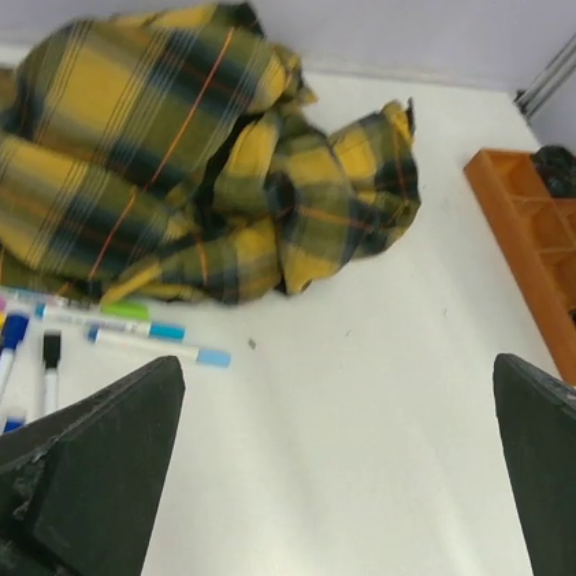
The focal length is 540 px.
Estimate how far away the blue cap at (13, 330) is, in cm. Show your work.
Actual size ≈ 2.7 cm
Opposite edges: (10, 347), (18, 314)
Apparent size = √((18 - 10)² + (347 - 314)²) = 34 px
Depth = focal length × actual size / apparent size = 540 × 2.7 / 34 = 42.9 cm
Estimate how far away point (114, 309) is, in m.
0.463
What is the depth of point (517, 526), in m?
0.539
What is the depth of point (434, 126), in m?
0.807
